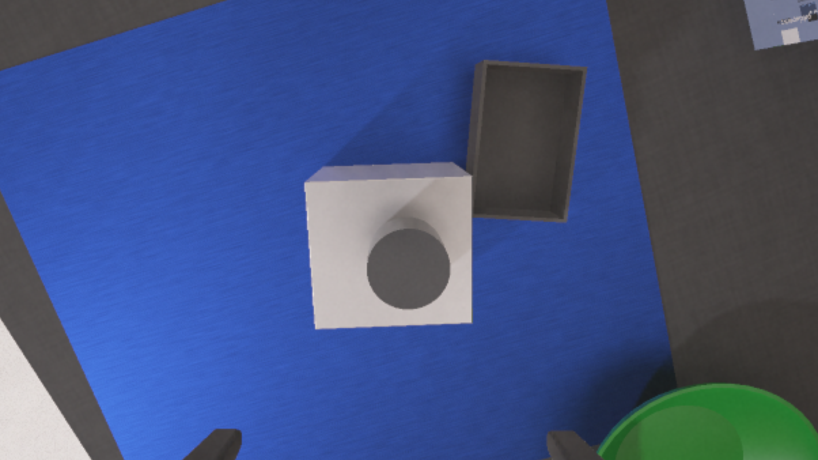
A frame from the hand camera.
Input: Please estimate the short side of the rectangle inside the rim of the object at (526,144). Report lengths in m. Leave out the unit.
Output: 0.051
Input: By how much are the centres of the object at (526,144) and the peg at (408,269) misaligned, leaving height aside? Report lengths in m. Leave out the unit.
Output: 0.082
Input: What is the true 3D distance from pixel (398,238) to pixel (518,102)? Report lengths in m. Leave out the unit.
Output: 0.138
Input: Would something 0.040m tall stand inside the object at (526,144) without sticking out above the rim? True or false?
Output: false
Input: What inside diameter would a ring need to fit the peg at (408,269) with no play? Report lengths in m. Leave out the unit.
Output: 0.035
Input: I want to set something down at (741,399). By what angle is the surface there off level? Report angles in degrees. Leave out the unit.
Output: 46
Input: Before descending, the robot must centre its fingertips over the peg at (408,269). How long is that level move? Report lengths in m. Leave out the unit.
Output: 0.008
